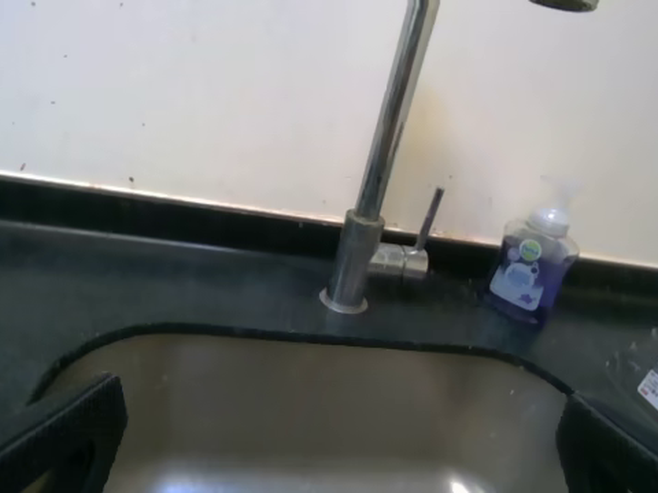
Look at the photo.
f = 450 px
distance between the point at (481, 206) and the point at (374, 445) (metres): 0.286
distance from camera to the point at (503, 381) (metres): 0.407
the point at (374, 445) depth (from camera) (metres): 0.425
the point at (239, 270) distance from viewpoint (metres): 0.442
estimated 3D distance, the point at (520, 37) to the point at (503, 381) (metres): 0.337
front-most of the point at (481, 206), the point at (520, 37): point at (520, 37)
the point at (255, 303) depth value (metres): 0.397
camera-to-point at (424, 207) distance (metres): 0.504
